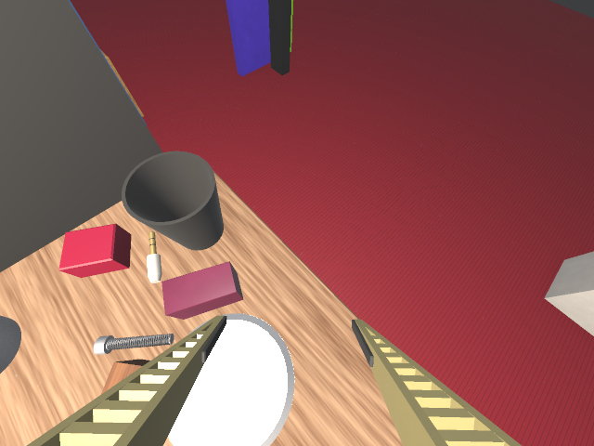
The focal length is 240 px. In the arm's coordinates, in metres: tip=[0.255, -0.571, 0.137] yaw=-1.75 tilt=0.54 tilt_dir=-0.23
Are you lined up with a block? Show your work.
Block: at (201, 291)
Where the gripper would land: (285, 331)
Error right in the image: about -0.077 m
Error up in the image: about 0.029 m
Image right, in the arm's axes = (cos(yaw), sin(yaw)) = (cos(-1.75), sin(-1.75)) = (-0.178, -0.984)
Image up, in the arm's axes = (-sin(yaw), cos(yaw)) = (0.984, -0.178)
Move = error right * image right + error up * image up = -0.077 * (-0.178, -0.984) + 0.029 * (0.984, -0.178) = (0.042, 0.071) m
New position = tip + move = (0.255, -0.571) + (0.042, 0.071) = (0.297, -0.500) m
Distance to move = sqrt(0.042^2 + 0.071^2) = 0.082 m
Lined up (within 0.02 m)? 0.082 >= 0.02, so no
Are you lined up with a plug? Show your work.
Plug: at (153, 261)
Where the gripper would land: (285, 331)
Error right in the image: about -0.144 m
Error up in the image: about 0.063 m
Image right, in the arm's axes = (cos(yaw), sin(yaw)) = (cos(-1.75), sin(-1.75)) = (-0.178, -0.984)
Image up, in the arm's axes = (-sin(yaw), cos(yaw)) = (0.984, -0.178)
Move = error right * image right + error up * image up = -0.144 * (-0.178, -0.984) + 0.063 * (0.984, -0.178) = (0.088, 0.130) m
New position = tip + move = (0.255, -0.571) + (0.088, 0.130) = (0.343, -0.441) m
Distance to move = sqrt(0.088^2 + 0.130^2) = 0.157 m
Lined up (within 0.02 m)? 0.157 >= 0.02, so no
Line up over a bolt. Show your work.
Bolt: at (130, 342)
Where the gripper would land: (285, 331)
Error right in the image: about -0.144 m
Error up in the image: about -0.014 m
Image right, in the arm's axes = (cos(yaw), sin(yaw)) = (cos(-1.75), sin(-1.75)) = (-0.178, -0.984)
Image up, in the arm's axes = (-sin(yaw), cos(yaw)) = (0.984, -0.178)
Move = error right * image right + error up * image up = -0.144 * (-0.178, -0.984) + (-0.014) * (0.984, -0.178) = (0.012, 0.144) m
New position = tip + move = (0.255, -0.571) + (0.012, 0.144) = (0.267, -0.427) m
Distance to move = sqrt(0.012^2 + 0.144^2) = 0.144 m
Already lined up (within 0.02 m)? 0.144 >= 0.02, so no
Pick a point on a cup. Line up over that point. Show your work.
Cup: at (174, 198)
Where the gripper would land: (285, 331)
Error right in the image: about -0.128 m
Error up in the image: about 0.128 m
Image right, in the arm's axes = (cos(yaw), sin(yaw)) = (cos(-1.75), sin(-1.75)) = (-0.178, -0.984)
Image up, in the arm's axes = (-sin(yaw), cos(yaw)) = (0.984, -0.178)
Move = error right * image right + error up * image up = -0.128 * (-0.178, -0.984) + 0.128 * (0.984, -0.178) = (0.149, 0.103) m
New position = tip + move = (0.255, -0.571) + (0.149, 0.103) = (0.404, -0.468) m
Distance to move = sqrt(0.149^2 + 0.103^2) = 0.181 m
Already lined up (within 0.02 m)? 0.181 >= 0.02, so no
